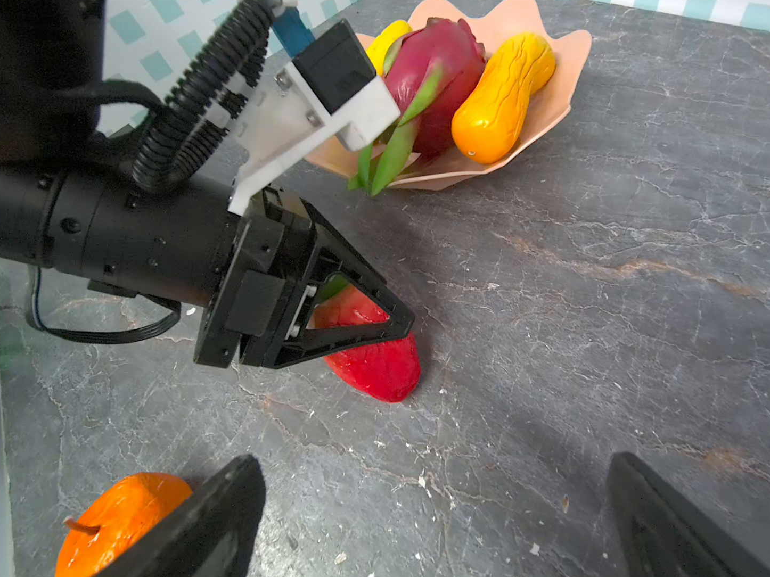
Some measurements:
Input: What lateral and vertical jog brings the TCP onto the line toward the dragon fruit at x=434, y=62, in centimetres? Positive means right and up.
Output: (+0.4, +10.0)
Input: Estimate how far the yellow fruit at x=488, y=120 sits to the left or right of the gripper tips. Report lengths in centimetres. Positive means right.
Output: +4.0
Input: What's the camera's distance to the glossy round orange plastic fruit at x=125, y=512, in centimetres?
Output: 18.3
Input: Does the TCP fall short of the dragon fruit at x=434, y=62 after 14 centimetres along its heading?
Output: yes
Input: Work out how far the gripper fingertips are from the fruit bowl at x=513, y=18. Report lengths in centimetres.
Output: 38.1
Input: What's the approach-axis offset to the yellow fruit at x=488, y=120 from the fingertips, in centimetres?
Output: 20.4
Input: Would a move to the left bring the gripper in line with the glossy round orange plastic fruit at x=125, y=512?
Output: yes
